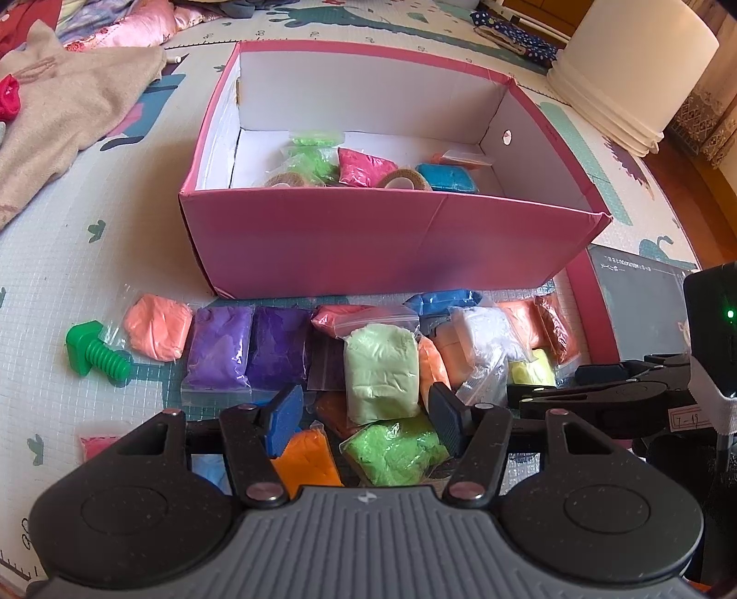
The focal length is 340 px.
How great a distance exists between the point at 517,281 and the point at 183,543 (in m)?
0.290

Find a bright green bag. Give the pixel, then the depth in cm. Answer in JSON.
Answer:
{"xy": [396, 452], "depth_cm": 19.0}

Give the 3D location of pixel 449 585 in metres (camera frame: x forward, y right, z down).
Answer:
(0.037, 0.012, 0.041)

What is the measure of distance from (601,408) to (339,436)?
149 mm

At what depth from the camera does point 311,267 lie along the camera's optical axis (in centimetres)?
21.3

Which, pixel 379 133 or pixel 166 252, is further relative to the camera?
pixel 379 133

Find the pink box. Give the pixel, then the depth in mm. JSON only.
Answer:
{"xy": [369, 244], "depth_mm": 200}

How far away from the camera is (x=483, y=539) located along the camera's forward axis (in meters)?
0.046

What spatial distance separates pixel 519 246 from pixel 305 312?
155 mm

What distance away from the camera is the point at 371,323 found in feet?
0.655

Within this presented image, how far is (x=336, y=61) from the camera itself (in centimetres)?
26.0

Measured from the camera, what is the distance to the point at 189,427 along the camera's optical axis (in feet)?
0.279

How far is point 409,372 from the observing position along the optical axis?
0.193 m

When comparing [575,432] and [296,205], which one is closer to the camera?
[575,432]

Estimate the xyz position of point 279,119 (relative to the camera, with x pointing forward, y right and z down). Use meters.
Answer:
(0.312, -0.090, -0.195)

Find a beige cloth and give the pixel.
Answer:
(60, 125)

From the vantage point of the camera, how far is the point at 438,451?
20.7 centimetres

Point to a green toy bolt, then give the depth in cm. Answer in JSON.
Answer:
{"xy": [95, 350], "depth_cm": 18.0}

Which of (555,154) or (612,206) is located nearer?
(555,154)

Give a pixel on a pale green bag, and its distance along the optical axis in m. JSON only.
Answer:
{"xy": [380, 373], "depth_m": 0.192}

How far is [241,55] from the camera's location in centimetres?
23.5

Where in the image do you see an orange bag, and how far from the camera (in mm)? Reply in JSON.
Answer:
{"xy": [307, 461], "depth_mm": 169}

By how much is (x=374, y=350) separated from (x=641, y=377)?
0.171 meters
